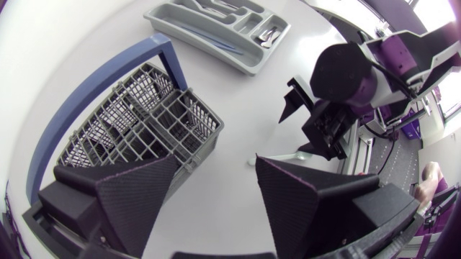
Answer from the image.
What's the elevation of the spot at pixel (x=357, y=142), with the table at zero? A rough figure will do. 0.04 meters
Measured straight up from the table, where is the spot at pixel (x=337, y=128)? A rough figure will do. 0.15 meters
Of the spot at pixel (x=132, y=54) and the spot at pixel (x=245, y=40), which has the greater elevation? The spot at pixel (x=132, y=54)
